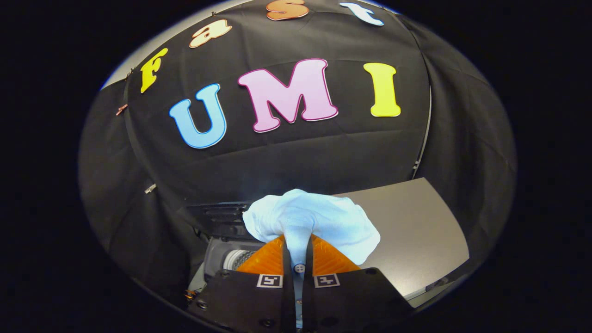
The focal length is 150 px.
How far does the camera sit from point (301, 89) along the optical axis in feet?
1.61

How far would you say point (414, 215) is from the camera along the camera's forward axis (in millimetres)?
241

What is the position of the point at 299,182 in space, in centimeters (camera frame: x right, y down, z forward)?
(-0.1, 5.5, 76.0)

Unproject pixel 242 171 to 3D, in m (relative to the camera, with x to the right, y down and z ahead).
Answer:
(-0.286, -0.006, 0.715)

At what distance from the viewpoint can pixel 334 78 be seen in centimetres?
45.8

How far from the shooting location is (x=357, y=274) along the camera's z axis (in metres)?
0.06

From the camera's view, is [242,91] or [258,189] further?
[258,189]

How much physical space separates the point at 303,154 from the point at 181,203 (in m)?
0.98

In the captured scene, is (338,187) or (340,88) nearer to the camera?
(340,88)

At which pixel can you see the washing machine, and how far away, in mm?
(217, 256), 469 mm

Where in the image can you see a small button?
(299, 268)

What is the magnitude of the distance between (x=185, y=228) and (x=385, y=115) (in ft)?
5.25

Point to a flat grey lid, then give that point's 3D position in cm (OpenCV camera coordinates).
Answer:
(416, 231), at (22.9, 13.2, 21.0)

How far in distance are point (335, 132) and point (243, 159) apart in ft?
1.43

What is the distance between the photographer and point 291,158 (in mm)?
676

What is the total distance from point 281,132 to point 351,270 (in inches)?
23.60

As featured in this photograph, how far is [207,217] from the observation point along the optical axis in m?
0.43

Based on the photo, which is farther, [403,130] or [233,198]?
[233,198]

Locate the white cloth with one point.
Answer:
(314, 219)

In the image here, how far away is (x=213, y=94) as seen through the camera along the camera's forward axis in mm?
474

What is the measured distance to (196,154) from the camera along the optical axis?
63.9 centimetres
